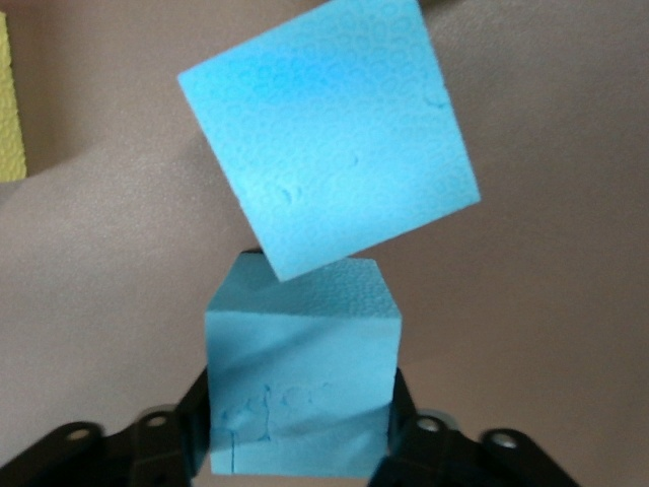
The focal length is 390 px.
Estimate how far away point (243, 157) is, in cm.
9.7
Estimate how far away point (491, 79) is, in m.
0.15
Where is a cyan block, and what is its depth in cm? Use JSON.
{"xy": [302, 349], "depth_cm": 11.8}
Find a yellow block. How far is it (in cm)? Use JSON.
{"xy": [12, 151], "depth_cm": 15.0}
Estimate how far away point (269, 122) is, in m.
0.10
